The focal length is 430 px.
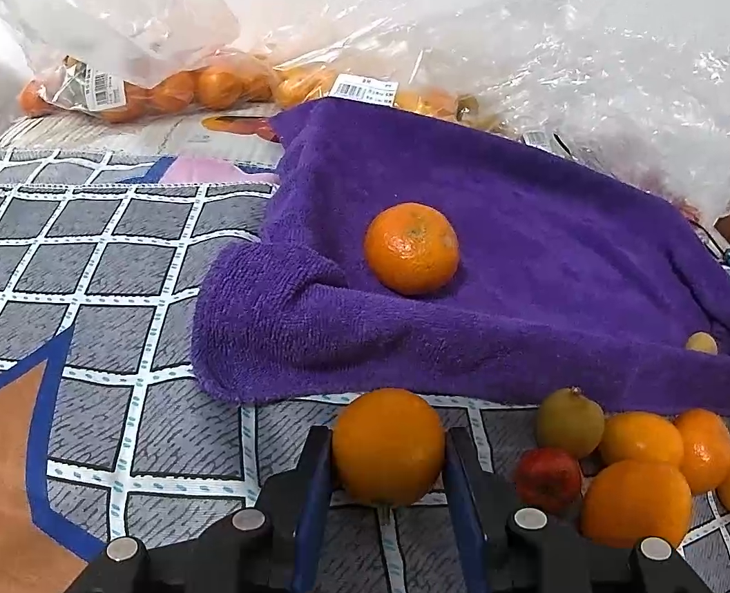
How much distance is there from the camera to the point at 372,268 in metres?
0.18

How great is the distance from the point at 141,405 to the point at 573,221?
0.971ft

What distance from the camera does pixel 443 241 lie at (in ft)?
0.58

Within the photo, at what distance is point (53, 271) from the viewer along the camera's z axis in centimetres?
15.8

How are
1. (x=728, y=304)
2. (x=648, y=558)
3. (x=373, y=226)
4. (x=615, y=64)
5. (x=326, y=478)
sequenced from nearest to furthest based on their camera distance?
1. (x=648, y=558)
2. (x=326, y=478)
3. (x=373, y=226)
4. (x=728, y=304)
5. (x=615, y=64)

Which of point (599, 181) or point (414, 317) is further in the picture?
point (599, 181)

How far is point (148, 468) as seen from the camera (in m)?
0.11

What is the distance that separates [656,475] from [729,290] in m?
0.24

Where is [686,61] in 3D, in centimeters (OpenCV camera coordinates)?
(24.5, -19.3, 22.3)

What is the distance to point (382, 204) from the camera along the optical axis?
240mm

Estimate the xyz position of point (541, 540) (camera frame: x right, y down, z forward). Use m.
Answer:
(0.033, 0.045, 0.065)

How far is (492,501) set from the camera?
79 mm

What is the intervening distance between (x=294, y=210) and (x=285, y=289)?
0.05 meters

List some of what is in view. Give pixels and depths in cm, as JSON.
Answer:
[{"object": "purple towel", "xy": [533, 239], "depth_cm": 25.9}, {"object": "tangerine", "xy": [410, 247], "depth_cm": 17.3}]

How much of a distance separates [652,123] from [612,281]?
178 millimetres

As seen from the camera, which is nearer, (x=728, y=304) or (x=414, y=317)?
(x=414, y=317)

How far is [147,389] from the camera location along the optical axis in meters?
0.13

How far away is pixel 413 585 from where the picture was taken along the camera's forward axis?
0.10 metres
